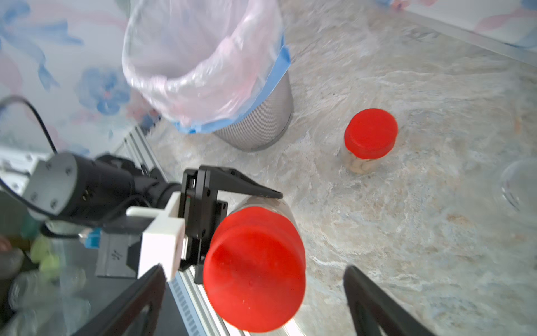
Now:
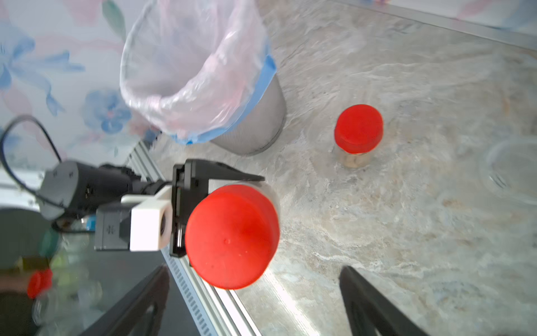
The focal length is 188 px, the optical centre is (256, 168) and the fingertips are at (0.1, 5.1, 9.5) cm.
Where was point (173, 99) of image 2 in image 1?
[180, 82]
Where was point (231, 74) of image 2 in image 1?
[246, 61]
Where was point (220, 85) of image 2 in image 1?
[233, 72]
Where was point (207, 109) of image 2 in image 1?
[215, 97]
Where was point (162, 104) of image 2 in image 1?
[167, 86]
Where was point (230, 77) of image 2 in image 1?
[244, 64]
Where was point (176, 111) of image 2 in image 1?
[182, 95]
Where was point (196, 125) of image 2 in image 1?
[202, 113]
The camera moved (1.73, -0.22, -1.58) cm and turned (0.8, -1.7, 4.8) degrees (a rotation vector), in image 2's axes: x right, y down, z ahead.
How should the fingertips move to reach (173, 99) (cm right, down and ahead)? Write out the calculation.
Same point in image 1: (180, 82)
Lens distortion: small
Corrected for the turn = (180, 82) rotated by (-0.8, 1.7, -4.8) degrees = (180, 92)
Shift in x = 180 - 173 = 7 px, too small to triangulate
Depth by eye ≈ 25.1 cm
Right of the camera ≈ -11.1 cm
Down from the camera ≈ -8.5 cm
Offset = (right, down, depth) - fingertips = (-11.1, -8.5, 25.1) - (0.1, 5.1, 9.5) = (-11.2, -13.6, 15.6) cm
Between the fingers? no
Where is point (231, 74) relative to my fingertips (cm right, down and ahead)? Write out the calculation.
Same point in image 1: (246, 61)
Lens distortion: small
Corrected for the turn = (246, 61) rotated by (-0.8, 1.7, -4.8) degrees = (243, 66)
Shift in x = 243 - 231 = 12 px
Pixels from centre = 243 - 256 = -13 px
Depth = (focal length · move right - pixels from centre · move ahead) / shift = (188 · 1.73 - (-13) · (-1.58)) / 12 = (325.24 - 20.54) / 12 = 304.7 / 12 = 25.4 cm
Right of the camera ≈ -3.4 cm
Down from the camera ≈ -11.8 cm
Offset = (right, down, depth) - fingertips = (-3.4, -11.8, 25.4) - (0.1, 5.1, 9.5) = (-3.5, -16.9, 15.9) cm
Between the fingers? no
